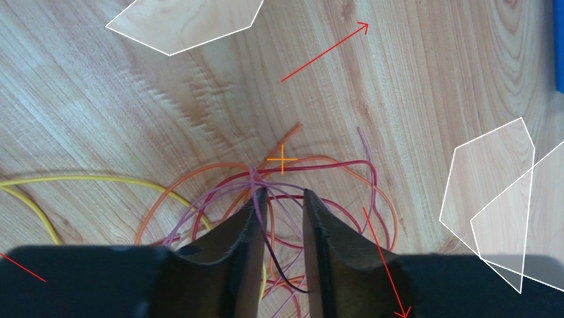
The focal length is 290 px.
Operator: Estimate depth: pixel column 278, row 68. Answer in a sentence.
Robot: Pixel column 278, row 68 lies at roughly 5.7 inches from the camera.
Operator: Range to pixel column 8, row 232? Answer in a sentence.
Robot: From the viewpoint of this photo, pixel column 8, row 232 is 5.0 inches away.
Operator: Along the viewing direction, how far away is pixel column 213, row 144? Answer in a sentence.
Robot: The estimated depth of pixel column 213, row 144 from the camera is 5.7 inches.
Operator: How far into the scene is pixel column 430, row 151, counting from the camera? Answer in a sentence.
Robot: Pixel column 430, row 151 has a depth from the camera of 7.9 inches.
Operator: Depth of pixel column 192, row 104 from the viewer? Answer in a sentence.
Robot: Looking through the camera, pixel column 192, row 104 is about 5.4 inches away.
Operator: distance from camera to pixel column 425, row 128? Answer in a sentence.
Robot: In camera coordinates, pixel column 425, row 128 has a depth of 7.6 inches.
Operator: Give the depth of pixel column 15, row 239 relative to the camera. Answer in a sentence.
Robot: Judging by eye, pixel column 15, row 239 is 5.0 inches from the camera.
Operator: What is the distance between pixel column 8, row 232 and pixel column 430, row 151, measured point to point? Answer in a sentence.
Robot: Going straight from pixel column 8, row 232 to pixel column 430, row 151 covers 9.5 inches.
